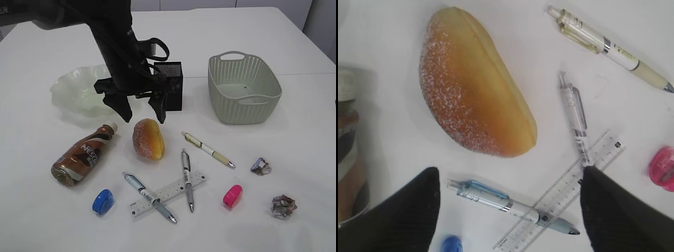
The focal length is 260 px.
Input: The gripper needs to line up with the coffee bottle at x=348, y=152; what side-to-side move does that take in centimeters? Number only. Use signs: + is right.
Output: -10.9
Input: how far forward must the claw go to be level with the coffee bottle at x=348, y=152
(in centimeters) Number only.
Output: 5.3
